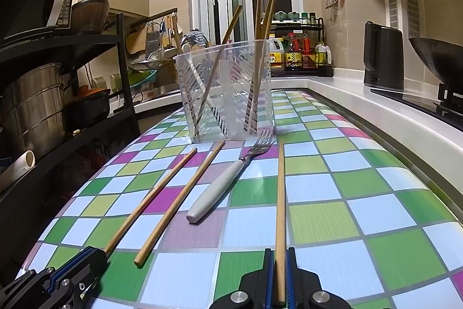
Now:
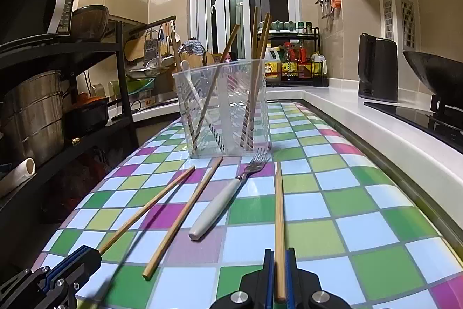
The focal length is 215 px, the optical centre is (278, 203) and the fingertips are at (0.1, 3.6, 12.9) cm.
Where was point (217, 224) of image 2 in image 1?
[218, 207]
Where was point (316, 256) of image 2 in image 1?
[327, 241]
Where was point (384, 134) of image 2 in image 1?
[394, 116]
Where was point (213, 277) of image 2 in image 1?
[212, 264]
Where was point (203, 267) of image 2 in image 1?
[202, 253]
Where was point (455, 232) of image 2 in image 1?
out of view
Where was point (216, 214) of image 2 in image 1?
[216, 196]
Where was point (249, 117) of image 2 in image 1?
[253, 99]
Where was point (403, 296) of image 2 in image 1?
[424, 284]
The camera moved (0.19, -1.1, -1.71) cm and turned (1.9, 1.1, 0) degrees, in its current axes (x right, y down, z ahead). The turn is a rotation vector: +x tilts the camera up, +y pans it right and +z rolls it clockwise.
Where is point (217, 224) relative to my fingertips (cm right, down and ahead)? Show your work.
Match in image 1: (218, 207)
Lens distortion: too large to triangulate
Estimated depth: about 19.9 cm
Right of the camera: about -5.8 cm
Down from the camera: about 2.0 cm
From the fingertips = (right, down, depth) - fingertips = (-5.8, 2.0, 19.9) - (0.1, 3.6, 12.9) = (-5.9, -1.6, 7.0) cm
If I closed now, would that point be between the fingertips? no
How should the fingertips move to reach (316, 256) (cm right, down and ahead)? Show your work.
Match in image 1: (327, 241)
Lens distortion: small
Without the rotation = (327, 241) rotated by (-1.9, -1.1, 0) degrees = (323, 248)
Disparity in y = 248 - 256 = -8 px, too small to triangulate
Estimated depth: about 16.2 cm
Right of the camera = (x - centre x) * depth / focal length = (316 - 278) * 16.2 / 215 = 2.9 cm
Down from the camera = (y - centre y) * depth / focal length = (256 - 203) * 16.2 / 215 = 4.0 cm
From the fingertips = (right, down, depth) - fingertips = (2.9, 4.0, 16.2) - (0.1, 3.6, 12.9) = (2.8, 0.4, 3.3) cm
If I closed now, would that point be between the fingertips? no
